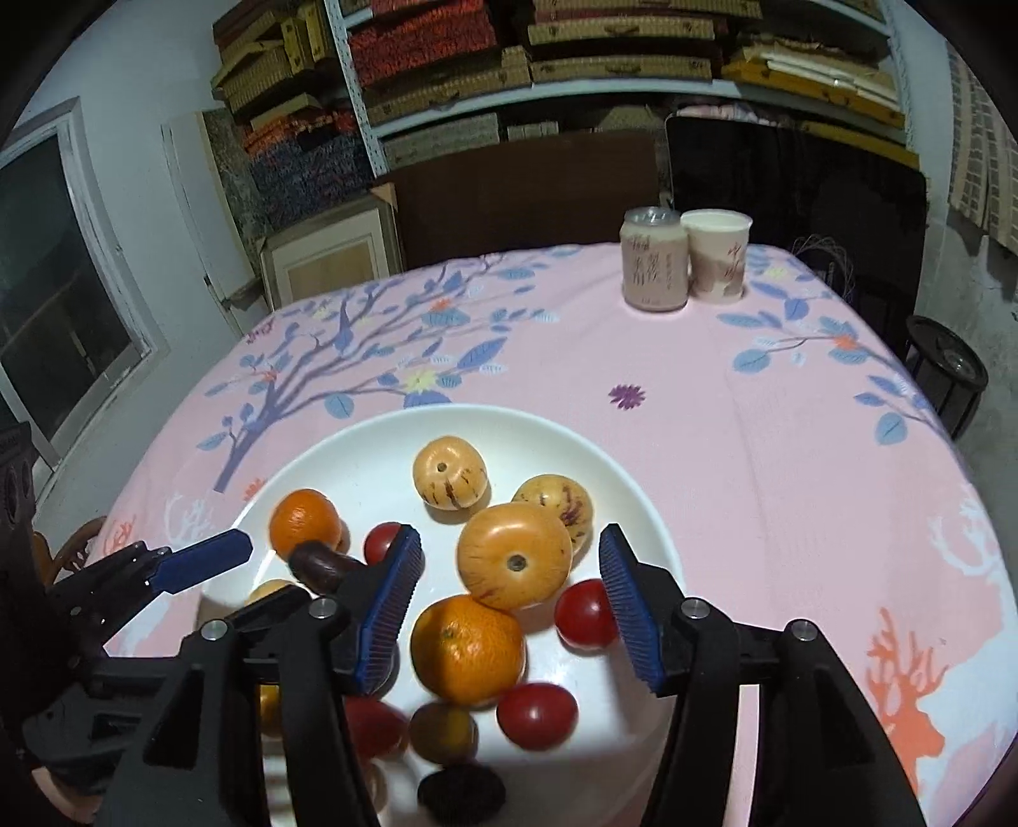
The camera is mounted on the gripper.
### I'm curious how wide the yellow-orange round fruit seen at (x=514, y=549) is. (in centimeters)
The real width of the yellow-orange round fruit seen at (x=514, y=549) is roughly 4 centimeters.

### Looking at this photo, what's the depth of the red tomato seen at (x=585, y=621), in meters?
The red tomato seen at (x=585, y=621) appears at a camera distance of 0.14 meters.

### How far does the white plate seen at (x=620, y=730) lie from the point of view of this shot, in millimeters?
Seen from the camera, the white plate seen at (x=620, y=730) lies at a depth of 118 millimeters.

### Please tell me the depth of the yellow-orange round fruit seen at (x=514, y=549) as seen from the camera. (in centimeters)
In camera coordinates, the yellow-orange round fruit seen at (x=514, y=549) has a depth of 14 centimeters.

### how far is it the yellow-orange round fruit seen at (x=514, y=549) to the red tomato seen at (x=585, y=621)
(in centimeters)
Straight-line distance, the yellow-orange round fruit seen at (x=514, y=549) to the red tomato seen at (x=585, y=621): 4 centimeters.

